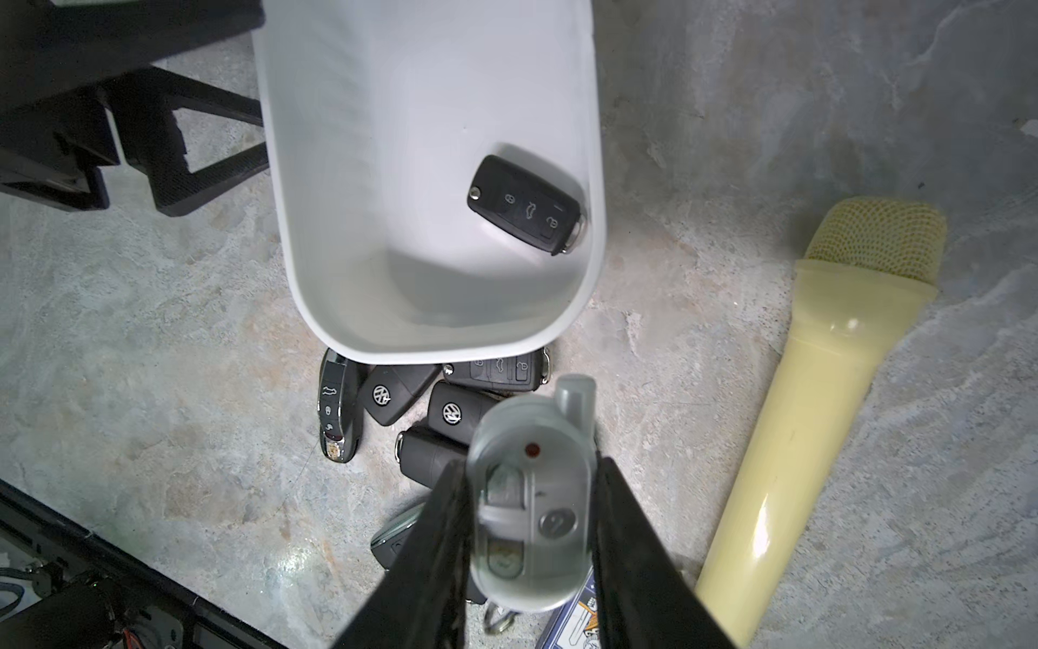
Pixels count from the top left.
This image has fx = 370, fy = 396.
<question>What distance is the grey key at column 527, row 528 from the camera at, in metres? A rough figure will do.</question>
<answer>Roughly 0.08 metres from the viewpoint.</answer>
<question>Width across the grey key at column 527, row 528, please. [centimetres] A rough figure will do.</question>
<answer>Close to 3 centimetres.</answer>
